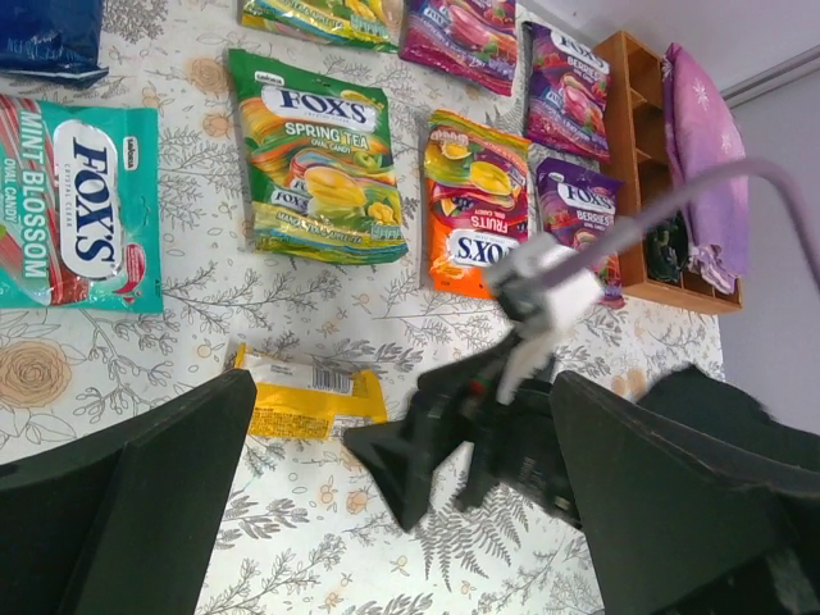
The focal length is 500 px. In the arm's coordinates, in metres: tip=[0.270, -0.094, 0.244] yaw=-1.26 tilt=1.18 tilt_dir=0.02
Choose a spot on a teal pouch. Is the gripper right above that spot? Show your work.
Teal pouch: at (78, 167)
Going straight down, the gripper lands at: (210, 401)
Gap right in the picture ≈ -0.093 m
Gap up in the picture ≈ 0.133 m
Picture right, in the arm's axes = (cos(yaw), sin(yaw)) = (cos(-1.26), sin(-1.26)) = (0.306, -0.952)
Picture up, in the arm's axes = (-sin(yaw), cos(yaw)) = (0.952, 0.306)
Move = gap right × picture right + gap up × picture up = -0.093 × (0.306, -0.952) + 0.133 × (0.952, 0.306) = (0.098, 0.129) m
New position = tip + move = (0.270, -0.094) + (0.098, 0.129) = (0.368, 0.035) m
Length of the move = √(0.098² + 0.129²) = 0.162 m
Lined up (within 0.02 m)? 0.162 ≥ 0.02, so no
